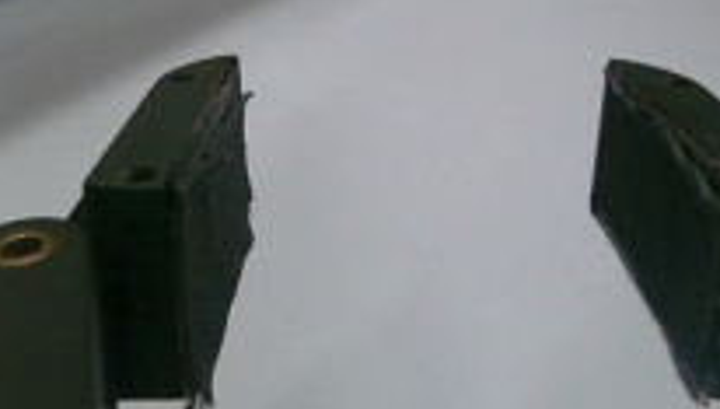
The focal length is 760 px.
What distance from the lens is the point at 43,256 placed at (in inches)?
2.96

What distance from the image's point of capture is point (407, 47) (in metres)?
0.239

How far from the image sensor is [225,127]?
3.76 inches

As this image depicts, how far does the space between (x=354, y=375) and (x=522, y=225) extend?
67 mm

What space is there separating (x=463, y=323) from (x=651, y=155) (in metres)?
0.111

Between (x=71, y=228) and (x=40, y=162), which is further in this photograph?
(x=40, y=162)

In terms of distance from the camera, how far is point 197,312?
86 millimetres

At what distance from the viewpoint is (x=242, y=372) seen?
18.0 cm

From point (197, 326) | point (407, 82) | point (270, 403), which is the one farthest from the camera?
point (407, 82)

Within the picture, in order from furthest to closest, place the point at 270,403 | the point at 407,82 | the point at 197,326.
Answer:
the point at 407,82 → the point at 270,403 → the point at 197,326

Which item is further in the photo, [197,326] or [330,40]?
[330,40]

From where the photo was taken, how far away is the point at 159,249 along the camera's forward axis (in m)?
0.079

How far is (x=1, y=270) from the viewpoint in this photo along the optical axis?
2.89 inches

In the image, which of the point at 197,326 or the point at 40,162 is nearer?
the point at 197,326

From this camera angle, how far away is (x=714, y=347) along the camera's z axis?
83mm

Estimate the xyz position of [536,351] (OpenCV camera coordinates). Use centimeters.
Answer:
(4.6, 3.7, 19.9)

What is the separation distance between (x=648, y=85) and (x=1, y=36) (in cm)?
17.8

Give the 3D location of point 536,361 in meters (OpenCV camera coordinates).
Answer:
(0.045, 0.040, 0.198)

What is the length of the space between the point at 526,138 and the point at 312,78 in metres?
0.068

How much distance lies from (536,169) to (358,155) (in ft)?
0.180

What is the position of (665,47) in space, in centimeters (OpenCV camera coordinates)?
(11.1, -5.7, 26.8)

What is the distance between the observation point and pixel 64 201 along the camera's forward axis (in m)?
0.189

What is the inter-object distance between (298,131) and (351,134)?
0.015 metres
